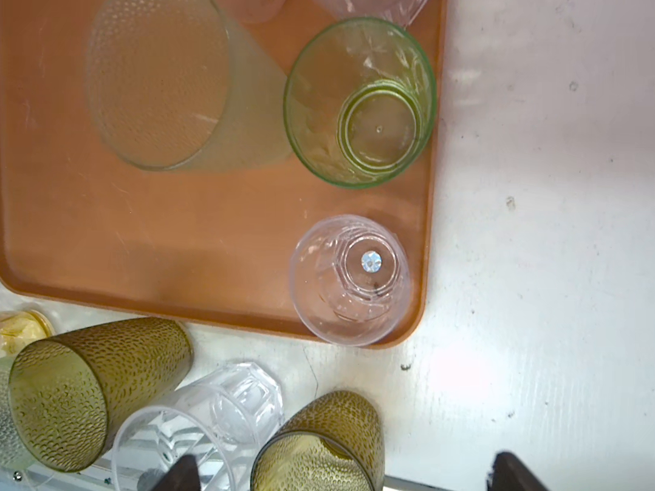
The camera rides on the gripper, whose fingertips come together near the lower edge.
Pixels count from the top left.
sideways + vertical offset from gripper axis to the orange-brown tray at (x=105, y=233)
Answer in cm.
Left by 18.7 cm and down by 5.7 cm.
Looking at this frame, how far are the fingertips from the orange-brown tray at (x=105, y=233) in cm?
31.2 cm.
